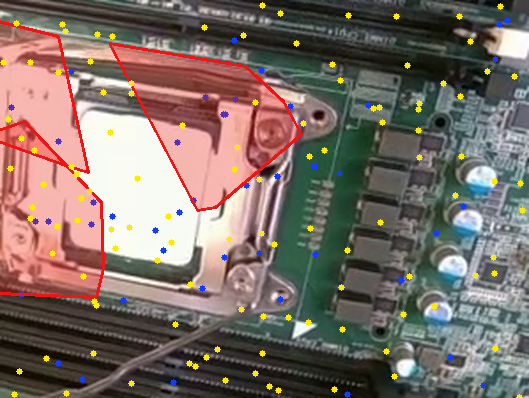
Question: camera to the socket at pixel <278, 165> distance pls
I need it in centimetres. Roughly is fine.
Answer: 20 cm

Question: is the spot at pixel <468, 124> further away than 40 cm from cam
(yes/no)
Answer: no

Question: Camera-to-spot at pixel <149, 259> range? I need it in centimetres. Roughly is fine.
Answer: 21 cm

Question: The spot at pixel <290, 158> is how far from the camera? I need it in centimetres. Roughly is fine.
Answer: 20 cm

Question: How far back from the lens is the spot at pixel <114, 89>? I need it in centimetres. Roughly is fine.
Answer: 19 cm

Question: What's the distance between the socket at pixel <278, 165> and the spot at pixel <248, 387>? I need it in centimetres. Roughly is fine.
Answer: 8 cm

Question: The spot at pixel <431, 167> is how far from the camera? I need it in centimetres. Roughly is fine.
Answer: 20 cm

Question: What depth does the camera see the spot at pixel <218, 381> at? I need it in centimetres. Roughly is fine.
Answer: 23 cm

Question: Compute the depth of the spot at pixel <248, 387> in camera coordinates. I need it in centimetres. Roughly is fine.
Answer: 23 cm

